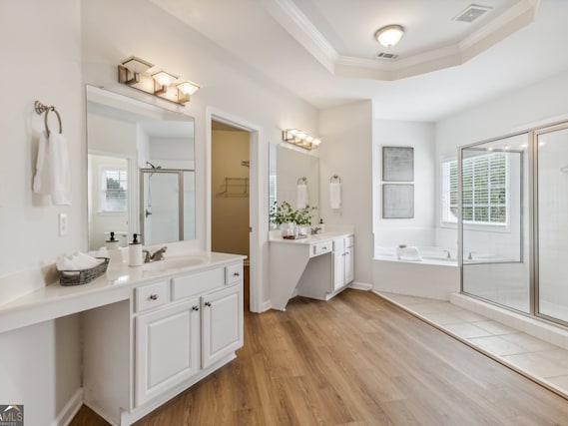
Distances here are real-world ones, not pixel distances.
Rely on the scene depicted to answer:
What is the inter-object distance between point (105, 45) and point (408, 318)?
3.62 meters

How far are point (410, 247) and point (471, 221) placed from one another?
96cm

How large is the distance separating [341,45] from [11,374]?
12.2 ft

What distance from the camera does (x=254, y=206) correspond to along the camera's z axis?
3.40m

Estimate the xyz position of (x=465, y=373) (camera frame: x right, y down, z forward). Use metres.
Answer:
(1.32, 1.17, 2.15)

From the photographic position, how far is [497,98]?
13.7 feet

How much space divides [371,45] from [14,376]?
3.90 metres

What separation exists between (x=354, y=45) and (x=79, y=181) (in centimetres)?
302

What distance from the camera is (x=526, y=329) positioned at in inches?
112

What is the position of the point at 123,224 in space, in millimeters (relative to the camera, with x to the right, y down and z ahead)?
(-1113, 82, 2014)

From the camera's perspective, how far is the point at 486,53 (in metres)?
3.01

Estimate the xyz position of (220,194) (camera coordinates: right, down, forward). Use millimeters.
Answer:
(-1210, -360, 5532)

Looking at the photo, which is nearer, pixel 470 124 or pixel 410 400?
pixel 410 400

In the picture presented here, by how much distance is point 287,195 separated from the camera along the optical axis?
3952 millimetres

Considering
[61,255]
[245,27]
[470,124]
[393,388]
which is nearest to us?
[61,255]

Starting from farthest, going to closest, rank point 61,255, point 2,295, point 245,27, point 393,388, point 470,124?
point 470,124, point 245,27, point 393,388, point 61,255, point 2,295

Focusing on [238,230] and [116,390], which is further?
[238,230]

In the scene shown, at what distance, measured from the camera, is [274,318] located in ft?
10.5

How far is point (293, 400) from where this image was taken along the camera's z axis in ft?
6.05

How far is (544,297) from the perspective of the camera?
2.98 m

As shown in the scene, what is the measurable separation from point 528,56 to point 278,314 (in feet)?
12.4

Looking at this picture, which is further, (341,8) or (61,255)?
(341,8)

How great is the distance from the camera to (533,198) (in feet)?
10.3
